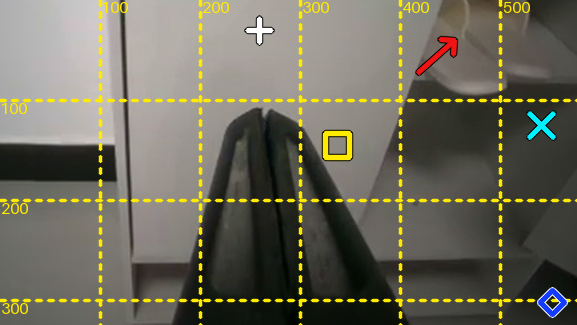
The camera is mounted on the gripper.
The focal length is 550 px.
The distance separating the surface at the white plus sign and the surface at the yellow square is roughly 12.7 centimetres.
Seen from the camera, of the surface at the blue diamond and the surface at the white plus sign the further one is the surface at the blue diamond.
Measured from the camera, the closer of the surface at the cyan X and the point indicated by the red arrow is the point indicated by the red arrow.
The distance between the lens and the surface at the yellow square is 44.1 centimetres.
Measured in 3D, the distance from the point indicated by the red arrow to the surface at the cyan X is 16.3 centimetres.
